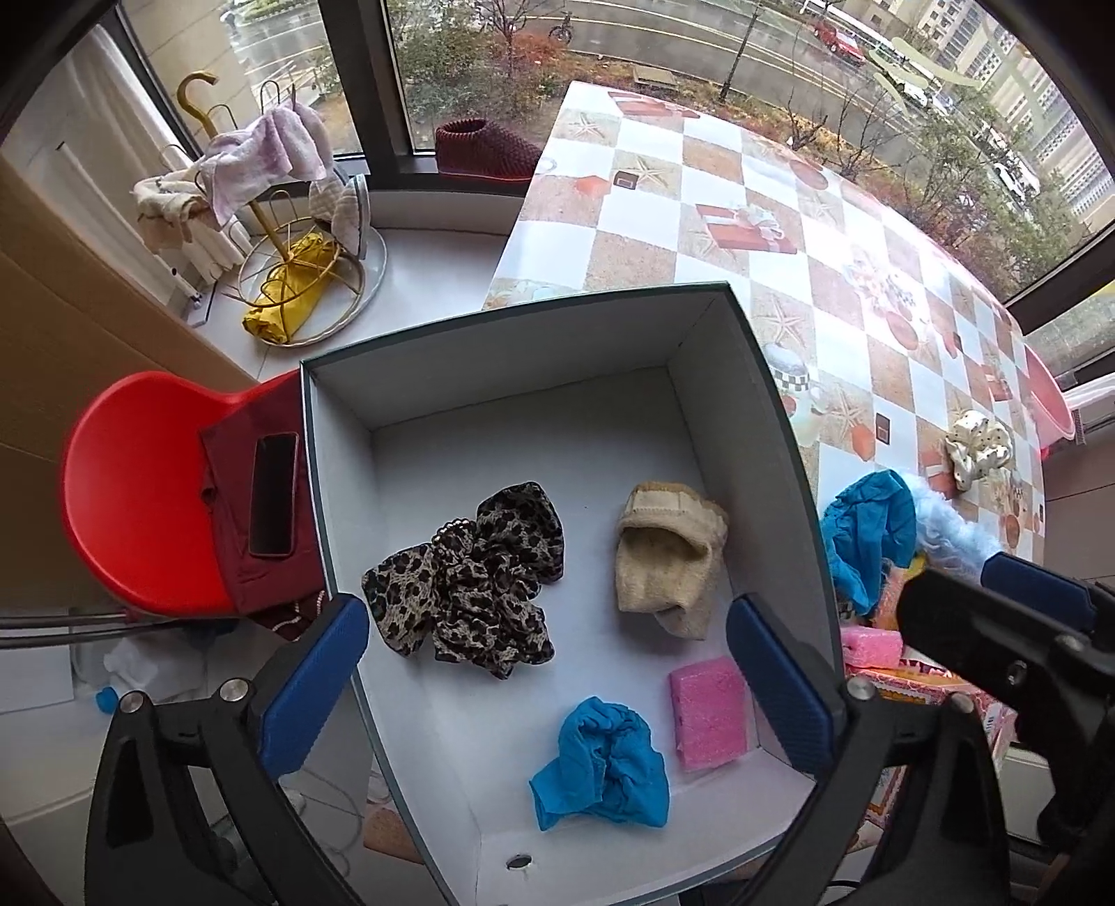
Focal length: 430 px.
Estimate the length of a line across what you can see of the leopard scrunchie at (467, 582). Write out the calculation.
Actual size ~ 8.3 cm
Edges: (441, 526), (522, 664)
Size in the image = sqrt((522 - 441)**2 + (664 - 526)**2) = 160 px
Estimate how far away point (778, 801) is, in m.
0.16
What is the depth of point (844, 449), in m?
0.28
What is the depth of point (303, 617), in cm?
45.7
